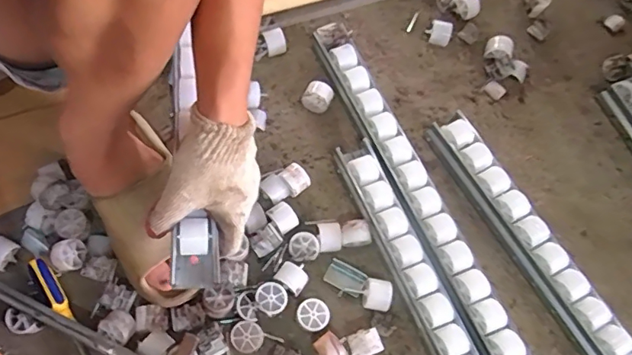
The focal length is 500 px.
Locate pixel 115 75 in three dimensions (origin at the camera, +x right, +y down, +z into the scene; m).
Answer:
(-0.158, -0.079, 0.380)

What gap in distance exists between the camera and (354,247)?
610 mm

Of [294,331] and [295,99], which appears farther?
[295,99]

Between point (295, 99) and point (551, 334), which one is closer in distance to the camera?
point (551, 334)

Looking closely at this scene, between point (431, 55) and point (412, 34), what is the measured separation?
1.71 inches

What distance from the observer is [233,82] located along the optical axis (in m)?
0.400

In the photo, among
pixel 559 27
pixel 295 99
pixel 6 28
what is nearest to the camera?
pixel 6 28

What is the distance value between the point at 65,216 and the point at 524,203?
53.6 centimetres

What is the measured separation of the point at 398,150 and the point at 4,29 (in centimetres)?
43.3

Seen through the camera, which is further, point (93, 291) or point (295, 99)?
point (295, 99)

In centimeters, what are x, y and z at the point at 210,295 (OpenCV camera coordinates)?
(-11.8, 13.1, 53.2)

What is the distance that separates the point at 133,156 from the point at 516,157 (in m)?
0.495

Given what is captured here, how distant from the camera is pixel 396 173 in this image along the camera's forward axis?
615mm

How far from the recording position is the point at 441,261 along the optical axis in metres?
0.584

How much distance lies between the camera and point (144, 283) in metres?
0.516

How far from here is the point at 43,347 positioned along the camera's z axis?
0.513 m

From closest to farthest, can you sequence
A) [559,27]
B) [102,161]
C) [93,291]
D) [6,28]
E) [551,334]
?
[6,28]
[102,161]
[93,291]
[551,334]
[559,27]

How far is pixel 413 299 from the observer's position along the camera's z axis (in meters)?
0.563

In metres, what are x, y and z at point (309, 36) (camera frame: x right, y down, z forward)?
(-0.013, -0.196, 0.723)

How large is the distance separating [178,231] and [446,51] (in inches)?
19.34

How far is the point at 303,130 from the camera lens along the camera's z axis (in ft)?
2.186

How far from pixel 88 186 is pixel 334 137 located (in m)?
0.314

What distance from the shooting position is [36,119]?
0.571 m
